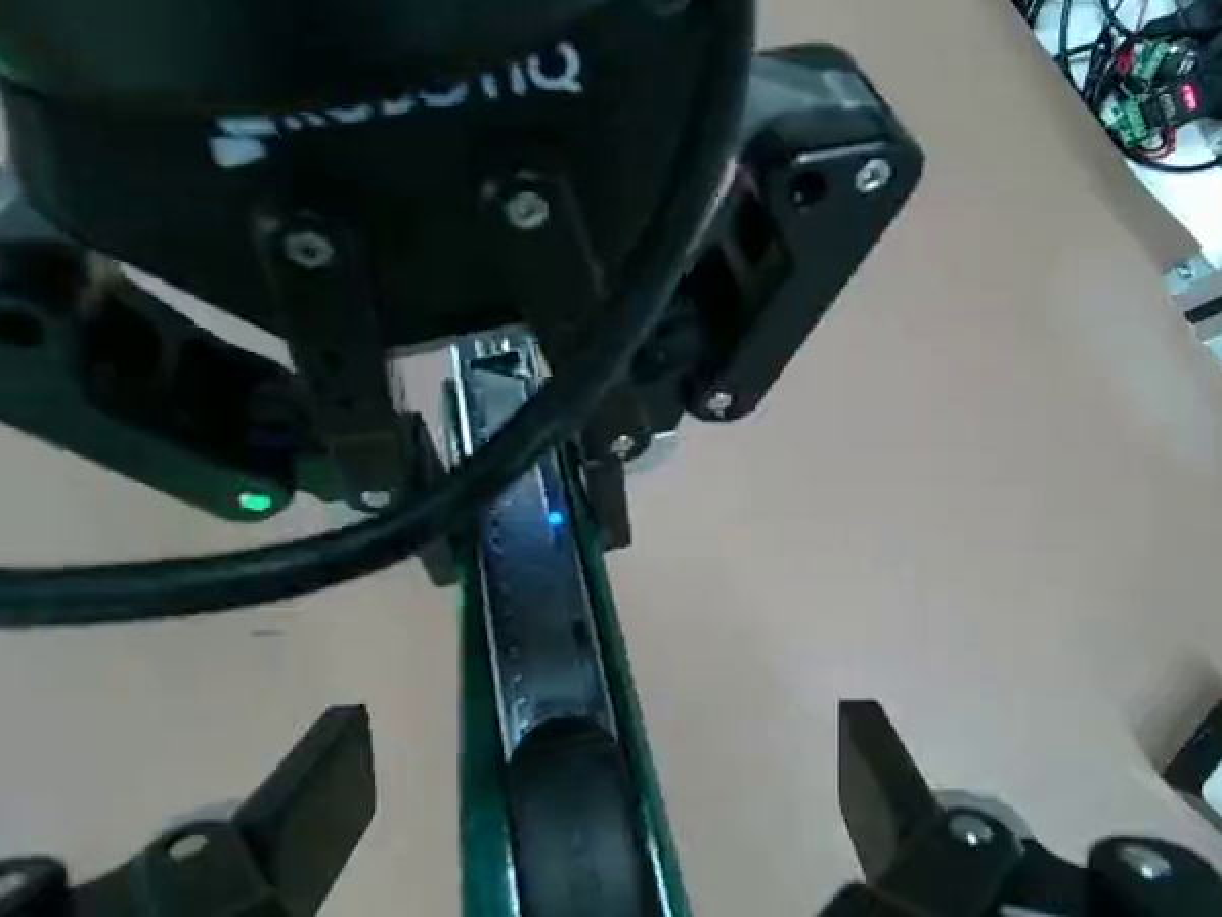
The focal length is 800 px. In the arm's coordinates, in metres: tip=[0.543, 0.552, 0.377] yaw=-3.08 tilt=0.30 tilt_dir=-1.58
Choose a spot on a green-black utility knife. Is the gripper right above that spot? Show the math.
Green-black utility knife: pixel (541, 621)
Where the gripper would land: (612, 706)
Error right in the image: about -0.012 m
Error up in the image: about 0.018 m
Image right, in the arm's axes = (cos(yaw), sin(yaw)) = (cos(-3.08), sin(-3.08)) = (-0.998, -0.062)
Image up, in the arm's axes = (-sin(yaw), cos(yaw)) = (0.062, -0.998)
Move = error right * image right + error up * image up = -0.012 * (-0.998, -0.062) + 0.018 * (0.062, -0.998) = (0.013, -0.017) m
New position = tip + move = (0.543, 0.552) + (0.013, -0.017) = (0.556, 0.535) m
Distance to move = sqrt(0.013^2 + (-0.017)^2) = 0.021 m
Lined up (within 0.02 m)? 0.021 >= 0.02, so no
